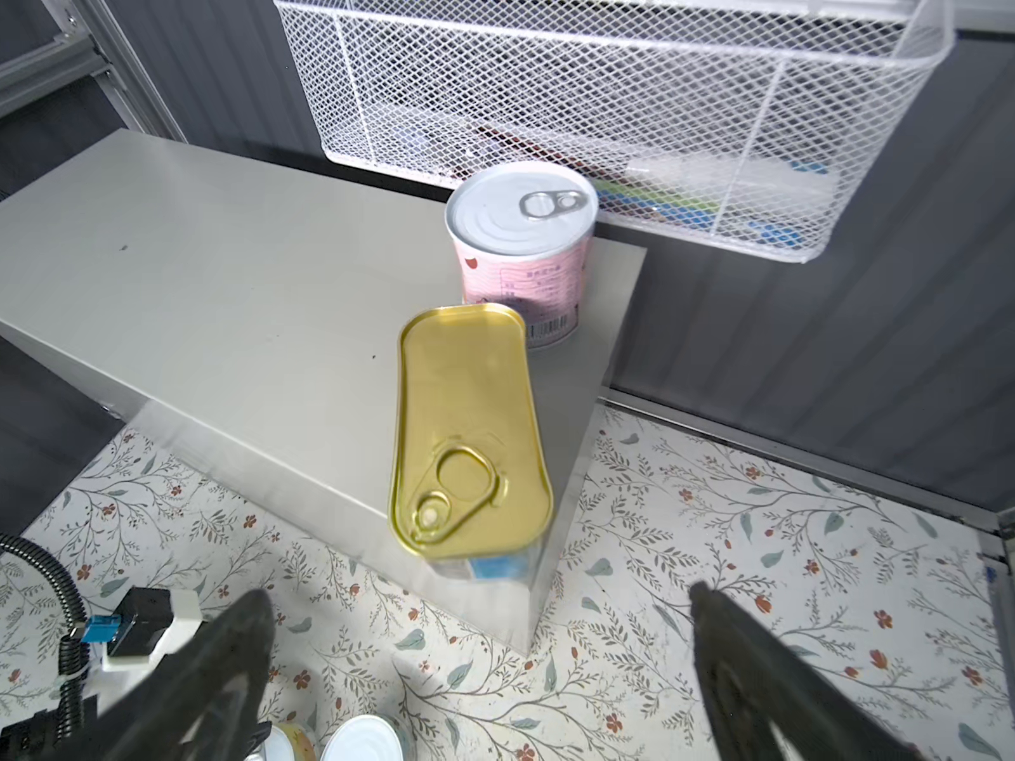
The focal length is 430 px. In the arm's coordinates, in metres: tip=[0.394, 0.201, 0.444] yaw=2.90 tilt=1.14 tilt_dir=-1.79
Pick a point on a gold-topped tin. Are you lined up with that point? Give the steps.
Gold-topped tin: pixel (471, 498)
Spot straight below the gripper: (509, 706)
Gap right in the image ≈ -0.005 m
Gap up in the image ≈ 0.039 m
Image right, in the arm's axes = (cos(yaw), sin(yaw)) = (cos(2.90), sin(2.90)) = (-0.971, 0.239)
Image up, in the arm's axes = (-sin(yaw), cos(yaw)) = (-0.239, -0.971)
Move = gap right × image right + gap up × image up = -0.005 × (-0.971, 0.239) + 0.039 × (-0.239, -0.971) = (-0.004, -0.039) m
Target = tip + move = (0.394, 0.201) + (-0.004, -0.039) = (0.390, 0.162) m
Distance to move = √((-0.004)² + (-0.039)²) = 0.039 m
Lined up (within 0.02 m)? 0.039 ≥ 0.02, so no
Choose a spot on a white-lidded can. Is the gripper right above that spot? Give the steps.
White-lidded can: pixel (522, 210)
Spot straight below the gripper: (509, 706)
Gap right in the image ≈ 0.021 m
Gap up in the image ≈ 0.171 m
Image right, in the arm's axes = (cos(yaw), sin(yaw)) = (cos(2.90), sin(2.90)) = (-0.971, 0.239)
Image up, in the arm's axes = (-sin(yaw), cos(yaw)) = (-0.239, -0.971)
Move = gap right × image right + gap up × image up = 0.021 × (-0.971, 0.239) + 0.171 × (-0.239, -0.971) = (-0.061, -0.161) m
Target = tip + move = (0.394, 0.201) + (-0.061, -0.161) = (0.333, 0.040) m
Distance to move = √((-0.061)² + (-0.161)²) = 0.172 m
Lined up (within 0.02 m)? 0.172 ≥ 0.02, so no
